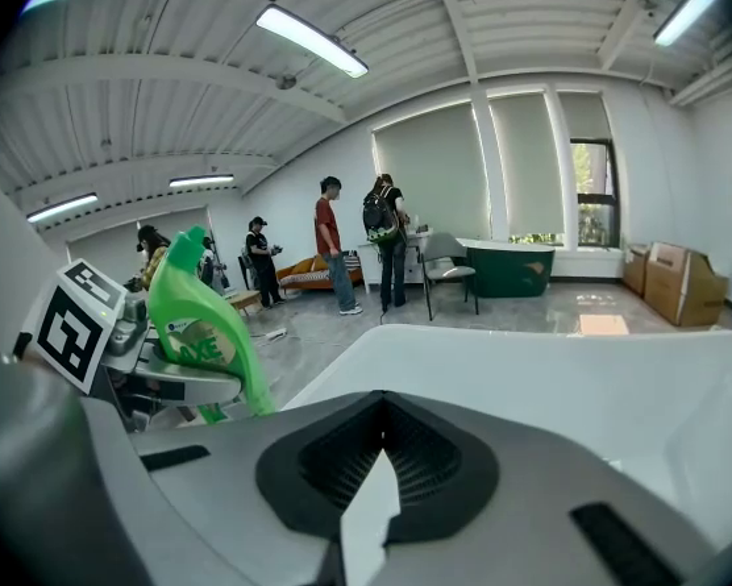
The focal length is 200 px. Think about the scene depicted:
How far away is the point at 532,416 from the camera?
0.264 metres

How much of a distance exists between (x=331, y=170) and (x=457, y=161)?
2.060m

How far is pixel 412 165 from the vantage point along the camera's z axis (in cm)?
251.6

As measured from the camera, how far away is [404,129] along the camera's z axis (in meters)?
2.364

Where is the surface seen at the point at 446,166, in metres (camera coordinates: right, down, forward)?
(1.060, -1.713, 2.294)

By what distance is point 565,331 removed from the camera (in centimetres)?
109.6

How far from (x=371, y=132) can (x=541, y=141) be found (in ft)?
7.672

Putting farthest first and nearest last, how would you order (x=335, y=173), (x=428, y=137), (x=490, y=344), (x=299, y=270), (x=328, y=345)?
(x=299, y=270), (x=335, y=173), (x=428, y=137), (x=328, y=345), (x=490, y=344)

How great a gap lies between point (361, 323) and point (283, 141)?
134.64 inches

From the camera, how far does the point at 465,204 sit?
2360 millimetres

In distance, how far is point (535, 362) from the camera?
35.3 centimetres

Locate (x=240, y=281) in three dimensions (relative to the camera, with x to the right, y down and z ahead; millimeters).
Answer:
(-3318, -319, 4844)

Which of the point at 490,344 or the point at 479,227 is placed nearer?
the point at 490,344

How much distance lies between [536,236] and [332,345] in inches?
108.28

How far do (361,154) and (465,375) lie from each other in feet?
11.009

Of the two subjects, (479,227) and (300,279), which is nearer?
(479,227)

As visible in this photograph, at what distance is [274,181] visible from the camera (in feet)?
12.746

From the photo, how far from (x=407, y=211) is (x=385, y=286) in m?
1.294

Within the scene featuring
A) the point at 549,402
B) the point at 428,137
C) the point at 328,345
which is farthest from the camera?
the point at 428,137

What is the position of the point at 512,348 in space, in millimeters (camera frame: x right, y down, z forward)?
(367, 140, 416)

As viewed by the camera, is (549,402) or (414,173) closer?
(549,402)

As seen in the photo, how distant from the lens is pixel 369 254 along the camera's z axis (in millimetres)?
2774

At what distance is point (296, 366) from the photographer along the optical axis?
4.929 feet
